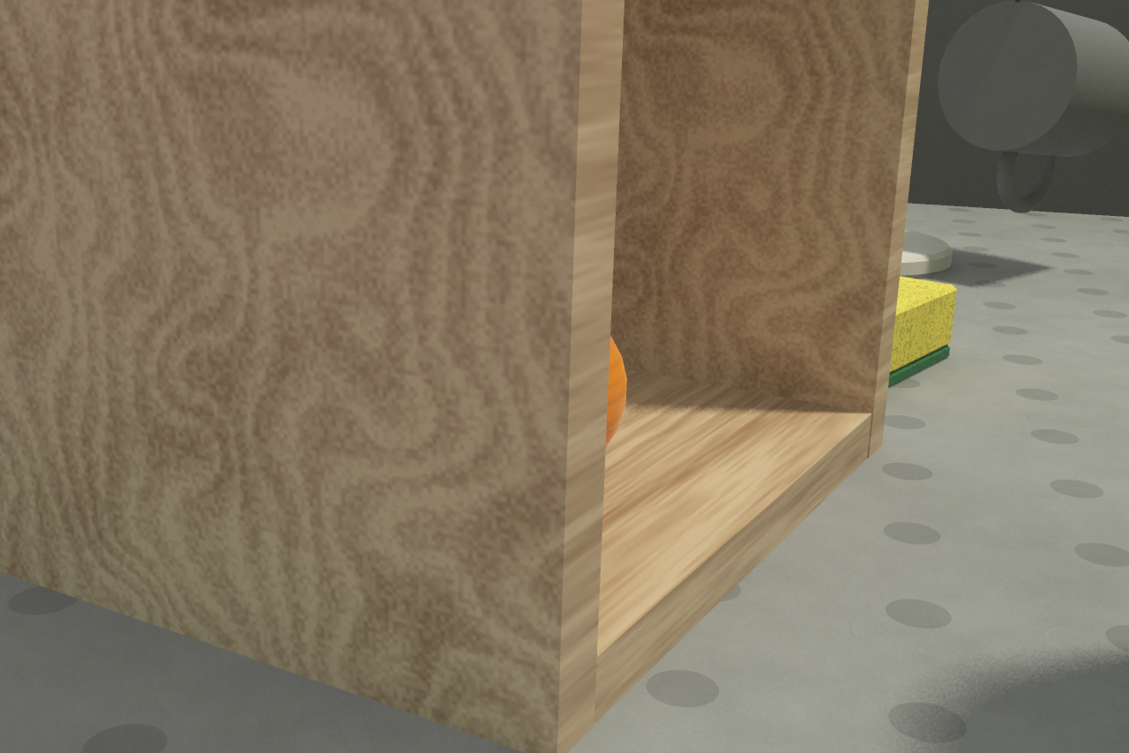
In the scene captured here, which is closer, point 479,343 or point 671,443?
point 479,343

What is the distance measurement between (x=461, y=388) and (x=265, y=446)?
61 millimetres

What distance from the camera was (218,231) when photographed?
308 millimetres

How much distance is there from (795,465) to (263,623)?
186 mm

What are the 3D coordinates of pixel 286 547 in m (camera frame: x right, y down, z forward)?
(-0.068, 0.042, 0.321)

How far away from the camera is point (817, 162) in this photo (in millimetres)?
479

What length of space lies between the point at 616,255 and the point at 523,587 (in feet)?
0.853

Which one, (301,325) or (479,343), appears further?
(301,325)

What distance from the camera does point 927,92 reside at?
1083 mm

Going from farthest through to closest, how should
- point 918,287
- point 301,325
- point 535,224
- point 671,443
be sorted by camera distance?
point 918,287 > point 671,443 > point 301,325 > point 535,224

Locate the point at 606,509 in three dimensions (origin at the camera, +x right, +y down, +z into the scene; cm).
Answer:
(1.3, 4.0, 39.4)

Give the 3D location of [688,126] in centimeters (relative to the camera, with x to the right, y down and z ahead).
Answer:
(4.7, -9.5, 50.1)

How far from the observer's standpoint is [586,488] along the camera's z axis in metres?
0.286

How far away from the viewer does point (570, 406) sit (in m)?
0.272

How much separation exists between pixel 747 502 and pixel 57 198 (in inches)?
8.41

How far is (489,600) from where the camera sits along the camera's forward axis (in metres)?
0.294

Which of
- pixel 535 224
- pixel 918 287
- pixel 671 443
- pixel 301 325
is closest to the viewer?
pixel 535 224

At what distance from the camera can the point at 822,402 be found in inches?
19.70

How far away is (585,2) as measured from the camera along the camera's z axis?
250mm

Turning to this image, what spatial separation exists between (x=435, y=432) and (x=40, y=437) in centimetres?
13.2

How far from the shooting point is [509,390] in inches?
10.94

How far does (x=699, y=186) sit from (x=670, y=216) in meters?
0.017
